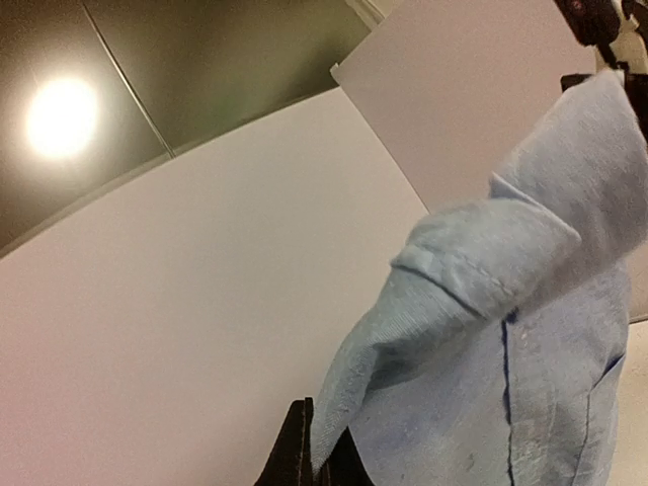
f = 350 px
<question>What distance is there between the point at x=46, y=79 and the point at x=196, y=370? (Unit: cm) Spell it out.</question>
<answer>sixty-six centimetres</answer>
<question>Estimate how far the point at x=55, y=348 lies from the point at x=506, y=31 in the physical scene. (Unit: cm) Spell it out.</question>
<answer>one hundred one centimetres</answer>
<question>How far does the point at x=55, y=348 lie from the point of view of this shot? (Unit: cm) Spell it out.</question>
<answer>forty-one centimetres</answer>
<question>Where along the depth axis is the point at x=138, y=136, counting from the camera? (Unit: cm) Spell it out.</question>
<answer>sixty centimetres</answer>
<question>I want the depth gap: how far behind the point at x=196, y=370 is the point at x=371, y=108? (Unit: cm) Spell it out.</question>
<answer>thirty-seven centimetres</answer>
<question>How much distance separates the camera from the point at x=46, y=79? (Unit: cm) Spell it out.</question>
<answer>fifty-one centimetres</answer>
<question>camera to the point at x=506, y=31 distance pls
(Unit: cm) Spell it out.</question>
<answer>fifty-six centimetres</answer>
<question>Is the point at x=137, y=131 more than 100 centimetres from where the picture was taken?</question>
<answer>no</answer>
